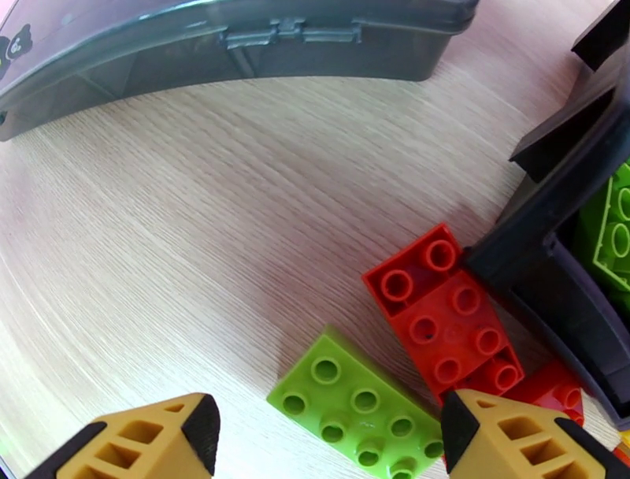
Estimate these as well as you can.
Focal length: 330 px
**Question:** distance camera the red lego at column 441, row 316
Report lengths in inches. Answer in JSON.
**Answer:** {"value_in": 3.8}

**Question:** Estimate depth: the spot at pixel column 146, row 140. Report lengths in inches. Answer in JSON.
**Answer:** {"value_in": 5.0}

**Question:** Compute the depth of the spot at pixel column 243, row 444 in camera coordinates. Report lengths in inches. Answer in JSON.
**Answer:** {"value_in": 4.7}

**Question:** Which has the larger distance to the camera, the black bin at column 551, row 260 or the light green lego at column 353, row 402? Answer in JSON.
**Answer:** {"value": "light green lego"}

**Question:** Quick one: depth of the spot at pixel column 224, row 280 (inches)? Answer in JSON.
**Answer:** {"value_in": 4.8}

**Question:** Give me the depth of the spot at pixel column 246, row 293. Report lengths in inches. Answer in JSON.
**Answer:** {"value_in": 4.8}

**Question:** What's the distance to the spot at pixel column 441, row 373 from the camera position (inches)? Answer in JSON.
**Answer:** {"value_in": 3.8}

